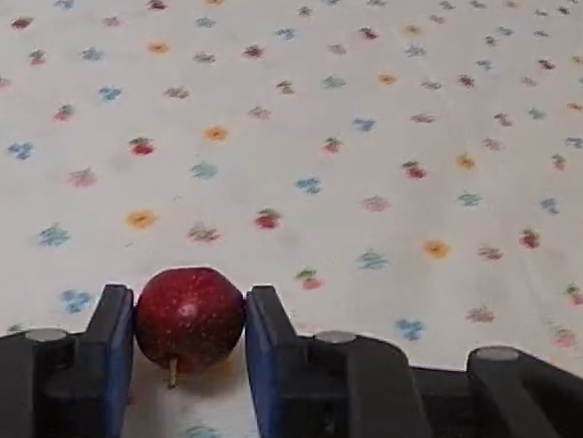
Checking: how far is the red fruit from my camera right now? Tell me briefly. About 147 mm.
Say how far the counter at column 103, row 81 is from the red fruit at column 189, row 320. Tell me briefly. It's about 122 mm.
Judging by the image, how wide do you think the red fruit is? Tell me briefly. About 24 mm across.
Estimate the distance between the camera and the counter. Tell me briefly. Somewhere near 252 mm.
